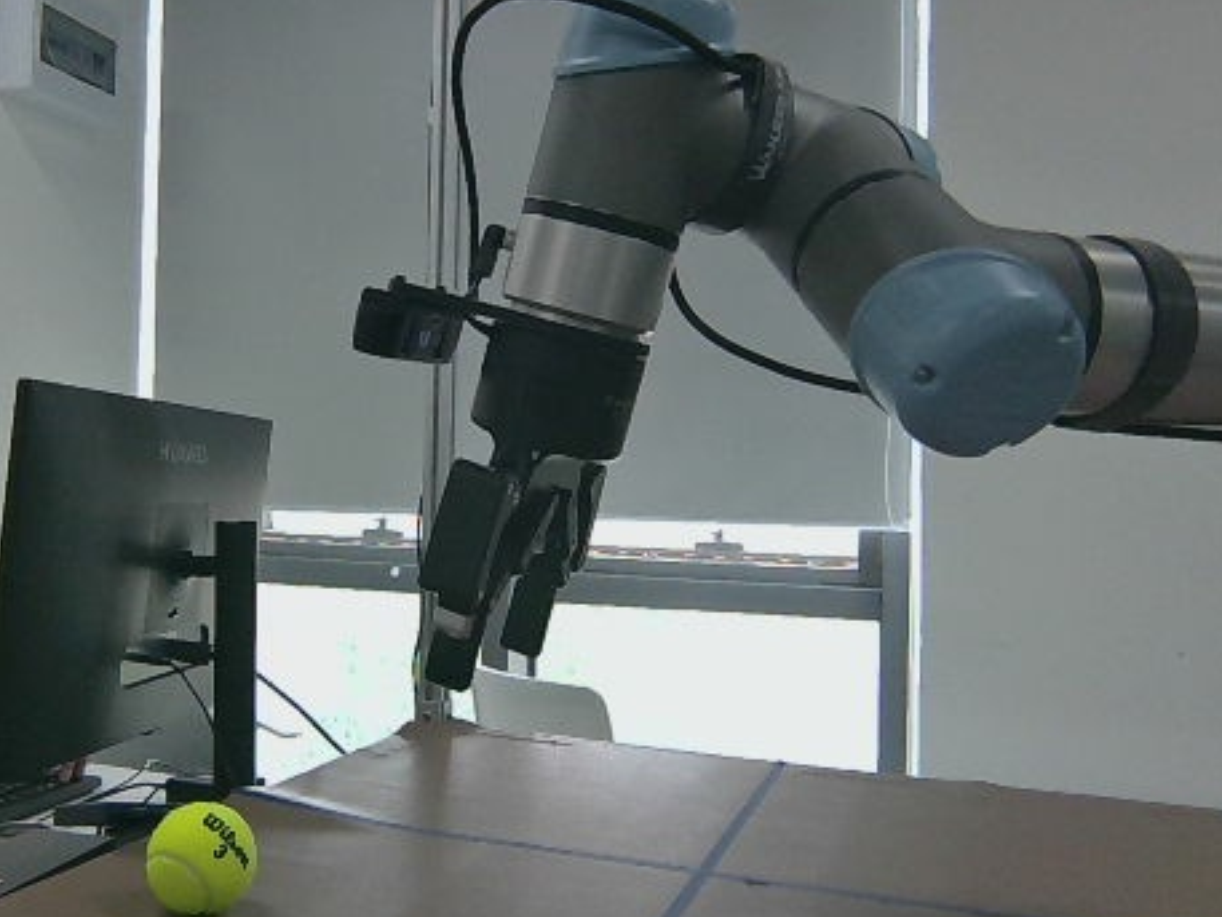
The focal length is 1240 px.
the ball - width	0.067 metres.
